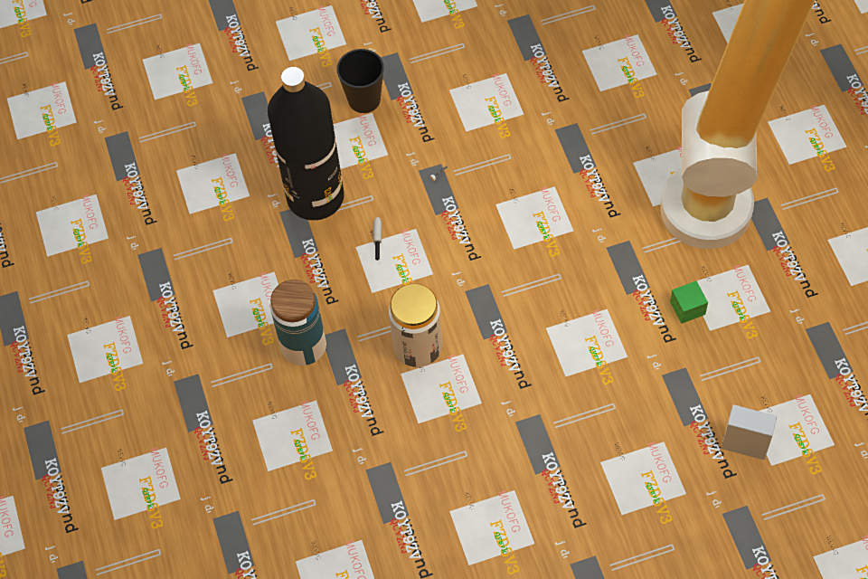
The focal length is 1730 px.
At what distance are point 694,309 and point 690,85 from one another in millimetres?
410

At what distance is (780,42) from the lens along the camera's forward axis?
6.999 feet

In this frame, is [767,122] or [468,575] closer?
[468,575]

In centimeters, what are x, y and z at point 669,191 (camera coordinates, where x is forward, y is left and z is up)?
(255.1, -34.8, 14.5)

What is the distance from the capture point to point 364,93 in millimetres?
2618

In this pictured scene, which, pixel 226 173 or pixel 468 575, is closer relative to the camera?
pixel 468 575

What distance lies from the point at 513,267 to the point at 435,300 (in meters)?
0.212

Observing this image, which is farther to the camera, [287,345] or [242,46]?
[242,46]

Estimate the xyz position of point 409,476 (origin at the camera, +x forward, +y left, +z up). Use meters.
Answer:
(2.392, 0.034, -0.259)

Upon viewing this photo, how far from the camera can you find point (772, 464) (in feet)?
7.808

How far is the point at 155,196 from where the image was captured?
262.2cm

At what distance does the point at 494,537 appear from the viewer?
2345 millimetres

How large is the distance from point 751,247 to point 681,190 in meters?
0.133

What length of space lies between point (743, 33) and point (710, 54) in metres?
0.559

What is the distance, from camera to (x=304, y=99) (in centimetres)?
236.0

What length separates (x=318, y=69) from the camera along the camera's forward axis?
2722 mm

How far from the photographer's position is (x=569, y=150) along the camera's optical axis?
8.638 feet
